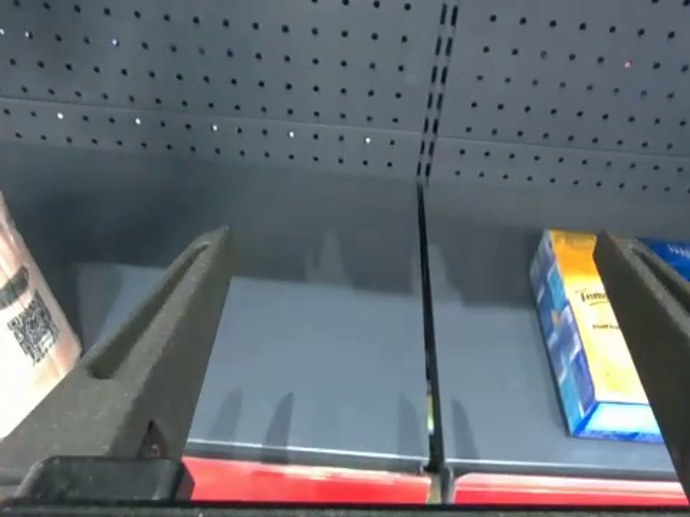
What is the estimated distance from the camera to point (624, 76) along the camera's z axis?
15.76 inches

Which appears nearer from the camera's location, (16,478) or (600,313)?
(16,478)

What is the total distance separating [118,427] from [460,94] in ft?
1.371

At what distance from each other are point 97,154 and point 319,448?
0.383 m

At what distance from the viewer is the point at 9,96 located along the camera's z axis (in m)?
0.476

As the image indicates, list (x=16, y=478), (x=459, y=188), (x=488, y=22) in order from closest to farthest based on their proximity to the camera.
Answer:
(x=16, y=478) < (x=488, y=22) < (x=459, y=188)

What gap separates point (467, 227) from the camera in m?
0.431

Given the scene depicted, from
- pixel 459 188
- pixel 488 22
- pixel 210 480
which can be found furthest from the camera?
pixel 459 188

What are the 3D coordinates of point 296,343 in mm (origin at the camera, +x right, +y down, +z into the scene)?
(-32, 60, 333)

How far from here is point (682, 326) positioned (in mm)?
84

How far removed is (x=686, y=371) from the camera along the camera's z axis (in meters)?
0.082

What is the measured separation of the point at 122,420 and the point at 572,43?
1.437ft

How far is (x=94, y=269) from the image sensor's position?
1.243 ft

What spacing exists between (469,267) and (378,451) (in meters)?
0.178

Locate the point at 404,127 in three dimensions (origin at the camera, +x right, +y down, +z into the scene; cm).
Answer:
(5.9, -12.6, 45.1)

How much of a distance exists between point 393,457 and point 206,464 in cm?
10.7

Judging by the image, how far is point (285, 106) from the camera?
0.451 m

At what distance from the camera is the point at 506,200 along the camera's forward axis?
1.525 ft

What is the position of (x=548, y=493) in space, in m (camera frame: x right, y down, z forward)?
(0.117, 0.135, 0.263)

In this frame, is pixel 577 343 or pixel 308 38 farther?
pixel 308 38

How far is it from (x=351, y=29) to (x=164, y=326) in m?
0.372

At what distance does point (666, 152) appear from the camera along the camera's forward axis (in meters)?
0.446

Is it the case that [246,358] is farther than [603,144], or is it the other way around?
[603,144]
